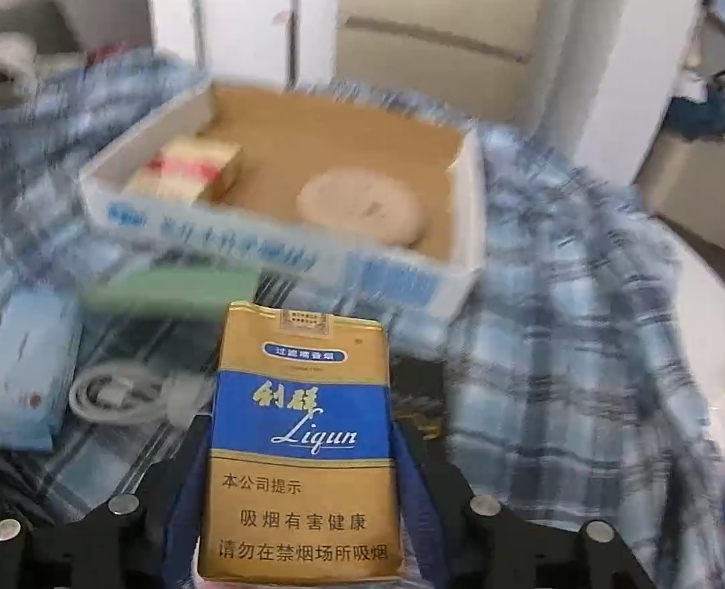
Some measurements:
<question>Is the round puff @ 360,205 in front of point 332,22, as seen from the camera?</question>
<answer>Yes</answer>
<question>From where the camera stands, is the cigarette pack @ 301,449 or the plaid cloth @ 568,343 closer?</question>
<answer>cigarette pack</answer>
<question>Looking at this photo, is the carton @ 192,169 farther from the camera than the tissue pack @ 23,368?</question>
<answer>Yes</answer>
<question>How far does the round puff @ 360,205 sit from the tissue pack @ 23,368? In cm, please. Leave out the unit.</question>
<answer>21.4</answer>
